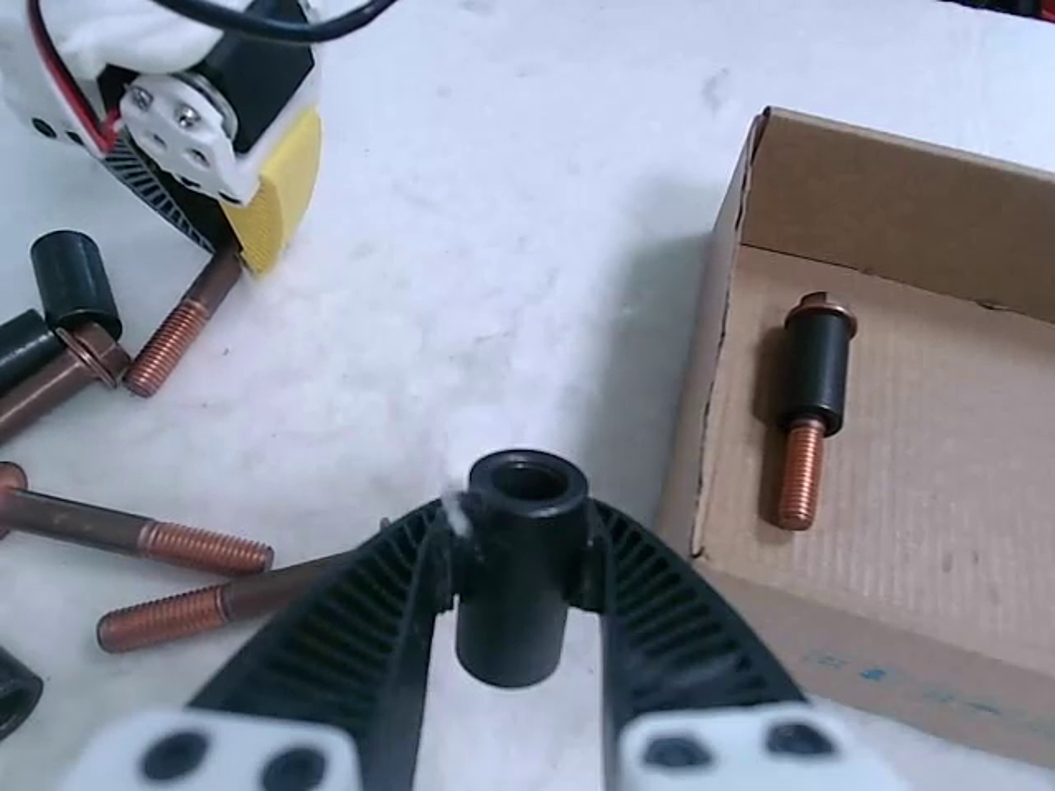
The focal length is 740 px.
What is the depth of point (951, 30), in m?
0.342
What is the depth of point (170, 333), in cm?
20.7
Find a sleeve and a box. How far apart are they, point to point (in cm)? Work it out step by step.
Sleeve: pixel (525, 577), depth ≈ 11.7 cm
Box: pixel (923, 208), depth ≈ 22.4 cm
Difference in the image plane ≈ 14.4 cm
Depth difference = 22.4 - 11.7 = 10.7 cm
Distance = sqrt(difference in the image plane^2 + depth difference^2) = sqrt(14.4^2 + 10.7^2) = 17.9 cm
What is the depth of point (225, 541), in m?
0.177
